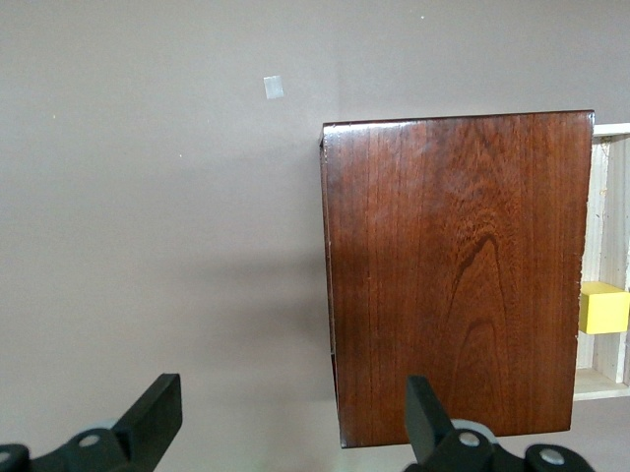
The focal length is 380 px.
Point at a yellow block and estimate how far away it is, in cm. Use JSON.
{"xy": [604, 304], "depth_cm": 42.3}
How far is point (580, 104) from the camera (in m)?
0.553
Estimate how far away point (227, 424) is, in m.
0.635
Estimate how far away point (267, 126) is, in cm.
54.8
